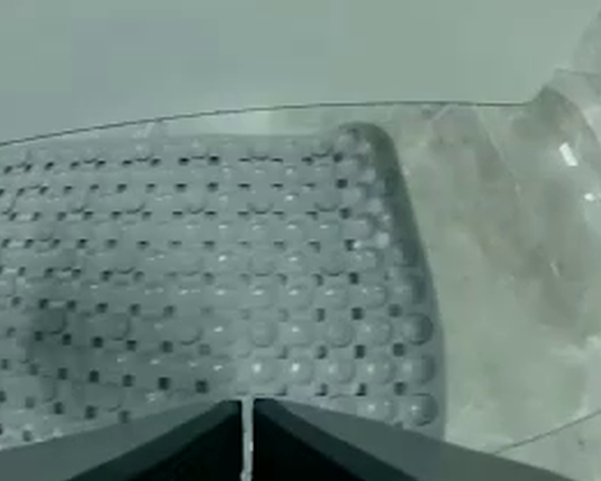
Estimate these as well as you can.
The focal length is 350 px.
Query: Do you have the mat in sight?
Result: yes
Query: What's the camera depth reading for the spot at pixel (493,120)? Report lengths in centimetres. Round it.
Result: Looks like 36 cm.
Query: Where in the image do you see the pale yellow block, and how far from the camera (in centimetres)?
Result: There isn't a pale yellow block in this view.
